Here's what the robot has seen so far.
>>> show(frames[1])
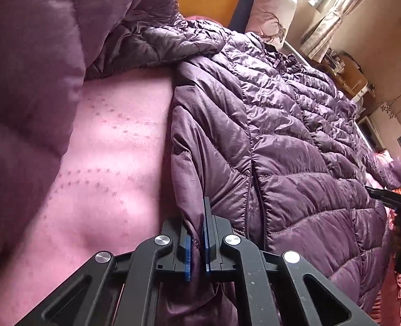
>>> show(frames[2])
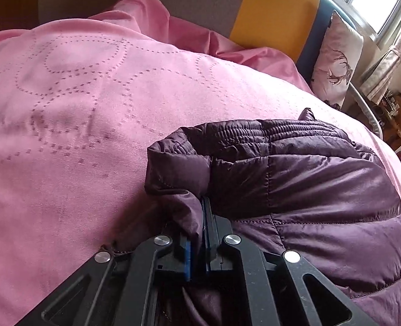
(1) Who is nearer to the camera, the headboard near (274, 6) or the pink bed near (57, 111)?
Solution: The pink bed.
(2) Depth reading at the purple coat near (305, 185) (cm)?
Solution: About 12.2 cm.
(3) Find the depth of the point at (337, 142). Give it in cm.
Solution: About 15.2 cm.
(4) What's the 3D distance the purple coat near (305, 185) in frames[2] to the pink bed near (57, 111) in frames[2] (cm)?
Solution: About 20.8 cm.
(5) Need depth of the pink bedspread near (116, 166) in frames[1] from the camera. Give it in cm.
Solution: About 11.3 cm.
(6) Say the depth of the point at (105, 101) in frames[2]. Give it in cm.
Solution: About 14.6 cm.
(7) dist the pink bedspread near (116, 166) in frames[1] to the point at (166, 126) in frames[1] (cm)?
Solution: About 5.3 cm.
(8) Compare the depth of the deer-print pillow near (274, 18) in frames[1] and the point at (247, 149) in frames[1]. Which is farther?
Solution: The deer-print pillow near (274, 18) in frames[1].
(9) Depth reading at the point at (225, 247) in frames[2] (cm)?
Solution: About 7.7 cm.
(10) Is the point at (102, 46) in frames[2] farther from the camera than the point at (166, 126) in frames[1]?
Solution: Yes.
